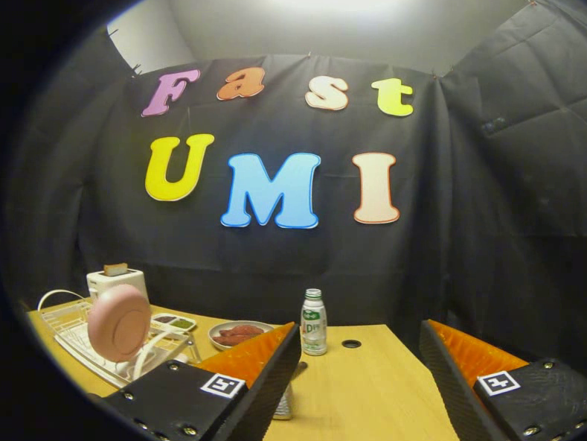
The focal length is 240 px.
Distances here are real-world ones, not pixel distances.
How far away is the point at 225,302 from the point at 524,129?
3.907 ft

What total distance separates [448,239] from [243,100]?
1056 mm

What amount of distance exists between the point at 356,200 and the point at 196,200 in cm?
59.4

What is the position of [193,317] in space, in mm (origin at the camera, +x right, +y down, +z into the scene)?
(-373, 368, 743)

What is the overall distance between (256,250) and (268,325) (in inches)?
11.56

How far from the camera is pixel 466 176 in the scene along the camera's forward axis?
0.697 meters

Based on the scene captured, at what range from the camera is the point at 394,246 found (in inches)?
31.06

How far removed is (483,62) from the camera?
553mm

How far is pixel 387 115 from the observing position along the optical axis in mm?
875

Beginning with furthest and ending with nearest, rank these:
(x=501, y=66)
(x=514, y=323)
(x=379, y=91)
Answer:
(x=379, y=91), (x=501, y=66), (x=514, y=323)

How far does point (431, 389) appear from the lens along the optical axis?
278 millimetres

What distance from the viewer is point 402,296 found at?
0.765 metres

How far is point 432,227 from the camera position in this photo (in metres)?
0.768

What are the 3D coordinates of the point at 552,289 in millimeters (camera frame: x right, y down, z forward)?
(600, 194, 308)

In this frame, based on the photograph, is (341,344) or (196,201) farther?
(196,201)

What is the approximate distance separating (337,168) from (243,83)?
67.0 centimetres

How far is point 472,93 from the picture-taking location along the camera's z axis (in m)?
0.651

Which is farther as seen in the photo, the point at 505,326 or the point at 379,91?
the point at 379,91

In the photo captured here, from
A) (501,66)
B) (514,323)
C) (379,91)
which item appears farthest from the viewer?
(379,91)

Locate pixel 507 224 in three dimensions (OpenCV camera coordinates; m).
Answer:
(0.604, 0.007, 0.501)

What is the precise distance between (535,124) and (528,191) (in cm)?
24.2

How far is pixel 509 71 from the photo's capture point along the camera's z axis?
424 mm

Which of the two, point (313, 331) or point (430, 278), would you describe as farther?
point (430, 278)
